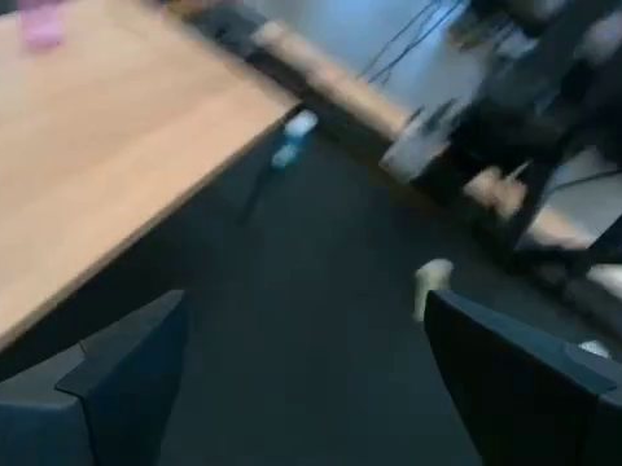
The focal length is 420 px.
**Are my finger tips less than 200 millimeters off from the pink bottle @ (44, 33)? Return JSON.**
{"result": false}

